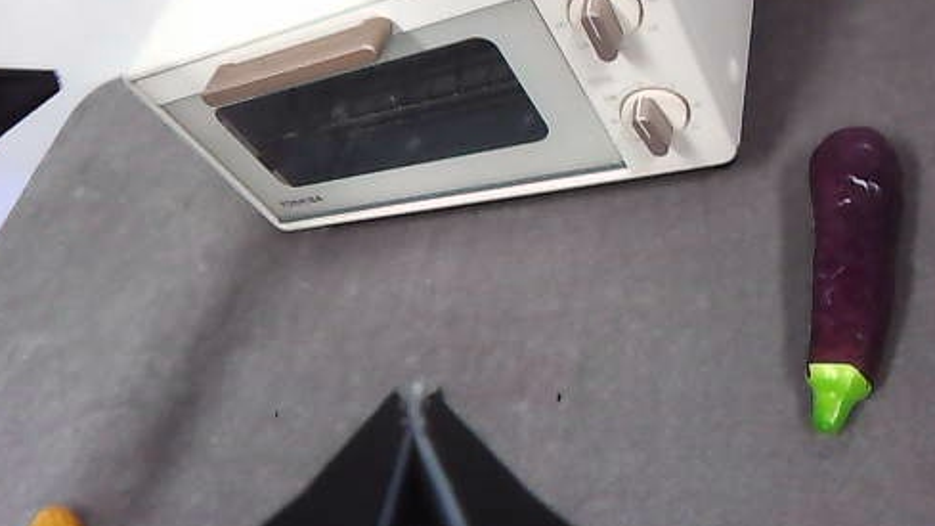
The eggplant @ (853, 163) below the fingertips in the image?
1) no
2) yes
1) no
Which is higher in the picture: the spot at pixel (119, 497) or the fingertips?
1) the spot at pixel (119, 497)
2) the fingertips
2) the fingertips
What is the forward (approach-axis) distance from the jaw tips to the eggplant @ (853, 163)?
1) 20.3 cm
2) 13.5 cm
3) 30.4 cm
3) 30.4 cm
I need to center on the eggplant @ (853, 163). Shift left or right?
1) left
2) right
2) right
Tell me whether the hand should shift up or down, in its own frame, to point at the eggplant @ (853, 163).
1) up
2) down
2) down
